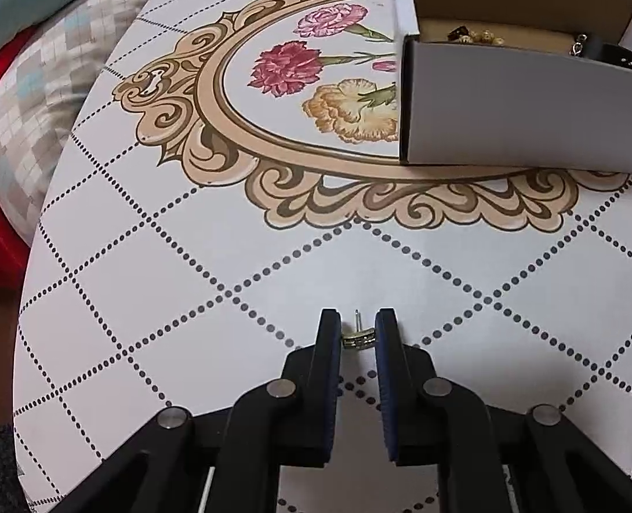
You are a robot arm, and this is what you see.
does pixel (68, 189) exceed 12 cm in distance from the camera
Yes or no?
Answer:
Yes.
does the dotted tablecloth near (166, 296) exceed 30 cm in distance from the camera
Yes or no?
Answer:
No.
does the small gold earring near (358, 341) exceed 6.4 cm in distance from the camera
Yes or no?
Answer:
Yes.
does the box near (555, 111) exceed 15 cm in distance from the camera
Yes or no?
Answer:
No.
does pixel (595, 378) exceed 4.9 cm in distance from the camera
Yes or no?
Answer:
Yes.
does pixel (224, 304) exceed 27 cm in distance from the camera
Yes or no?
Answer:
No.
